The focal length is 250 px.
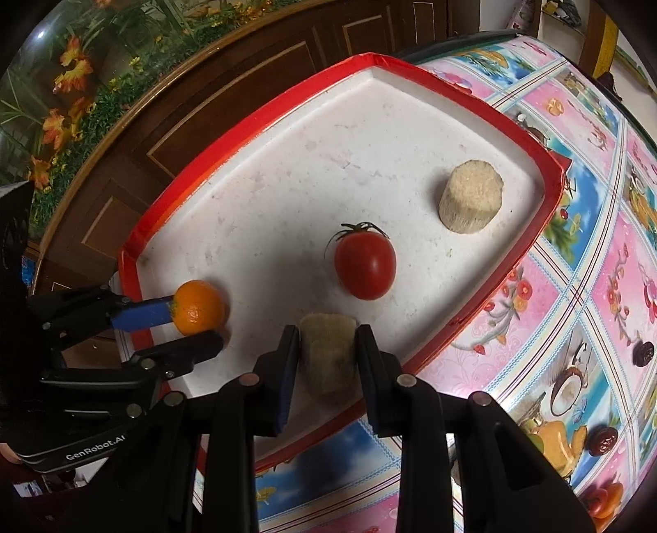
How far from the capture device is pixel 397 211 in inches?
5.69

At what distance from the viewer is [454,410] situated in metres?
0.065

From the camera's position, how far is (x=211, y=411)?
0.216 ft

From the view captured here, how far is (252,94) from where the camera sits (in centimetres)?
68.1

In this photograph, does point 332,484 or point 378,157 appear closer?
point 332,484

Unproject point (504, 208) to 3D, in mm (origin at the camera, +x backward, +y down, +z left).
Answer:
(-130, -40, -115)

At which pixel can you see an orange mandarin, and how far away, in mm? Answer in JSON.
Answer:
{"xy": [199, 307], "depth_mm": 124}

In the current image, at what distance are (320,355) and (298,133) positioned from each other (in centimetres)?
17.1

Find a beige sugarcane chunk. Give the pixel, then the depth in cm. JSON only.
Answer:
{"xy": [328, 356], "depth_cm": 10.3}

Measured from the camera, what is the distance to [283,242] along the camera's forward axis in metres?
0.155

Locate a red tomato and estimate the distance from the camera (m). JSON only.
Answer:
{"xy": [364, 263], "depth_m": 0.114}

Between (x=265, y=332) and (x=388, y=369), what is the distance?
0.079 m

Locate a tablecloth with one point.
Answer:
(596, 287)

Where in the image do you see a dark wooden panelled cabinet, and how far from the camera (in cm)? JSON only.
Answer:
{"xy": [246, 82], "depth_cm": 62.8}

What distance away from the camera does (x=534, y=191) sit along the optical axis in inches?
4.99

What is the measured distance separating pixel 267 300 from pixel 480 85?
283mm

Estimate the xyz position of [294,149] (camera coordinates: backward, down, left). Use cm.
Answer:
(-18.0, -9.4, 2.5)

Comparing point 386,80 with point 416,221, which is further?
point 386,80

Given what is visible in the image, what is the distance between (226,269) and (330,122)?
142mm

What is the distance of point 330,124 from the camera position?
18.1 centimetres

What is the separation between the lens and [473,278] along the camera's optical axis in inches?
4.84
